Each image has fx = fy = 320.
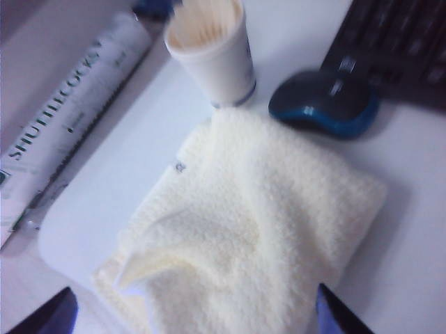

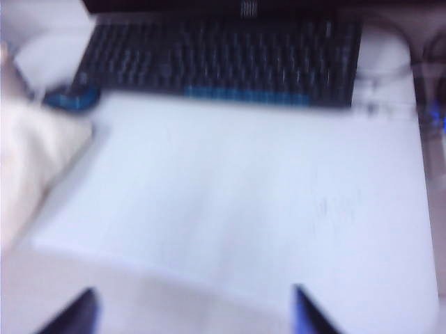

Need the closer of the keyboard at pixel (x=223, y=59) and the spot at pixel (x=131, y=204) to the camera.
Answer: the spot at pixel (x=131, y=204)
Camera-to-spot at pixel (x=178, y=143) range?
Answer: ~0.436 m
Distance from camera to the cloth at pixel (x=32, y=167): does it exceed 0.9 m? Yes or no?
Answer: no
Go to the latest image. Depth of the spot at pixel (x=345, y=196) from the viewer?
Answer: ~0.345 m
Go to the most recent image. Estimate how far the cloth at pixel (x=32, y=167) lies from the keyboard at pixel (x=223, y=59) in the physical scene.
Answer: ~0.295 m
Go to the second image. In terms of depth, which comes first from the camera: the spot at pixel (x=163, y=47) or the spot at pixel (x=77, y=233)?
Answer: the spot at pixel (x=77, y=233)
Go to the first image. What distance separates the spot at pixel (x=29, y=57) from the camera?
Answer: ~0.473 m
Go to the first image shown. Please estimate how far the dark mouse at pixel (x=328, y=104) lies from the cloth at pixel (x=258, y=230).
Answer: ~0.124 m
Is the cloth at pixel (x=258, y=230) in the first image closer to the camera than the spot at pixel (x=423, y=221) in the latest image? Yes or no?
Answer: yes
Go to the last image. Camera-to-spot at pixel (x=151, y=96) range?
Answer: ~0.507 m
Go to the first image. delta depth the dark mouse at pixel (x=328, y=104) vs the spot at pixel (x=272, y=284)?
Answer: ~0.066 m
